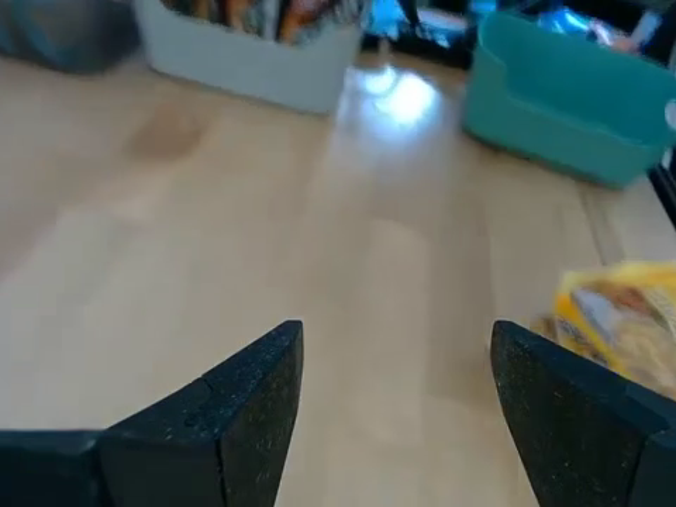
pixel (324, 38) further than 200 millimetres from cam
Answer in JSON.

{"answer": true}

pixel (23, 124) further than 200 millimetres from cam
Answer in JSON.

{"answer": true}

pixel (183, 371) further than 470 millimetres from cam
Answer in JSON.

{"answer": false}

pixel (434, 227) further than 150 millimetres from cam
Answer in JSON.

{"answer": true}

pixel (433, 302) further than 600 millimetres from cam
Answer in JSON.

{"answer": false}

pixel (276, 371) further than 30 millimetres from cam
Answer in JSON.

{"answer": true}

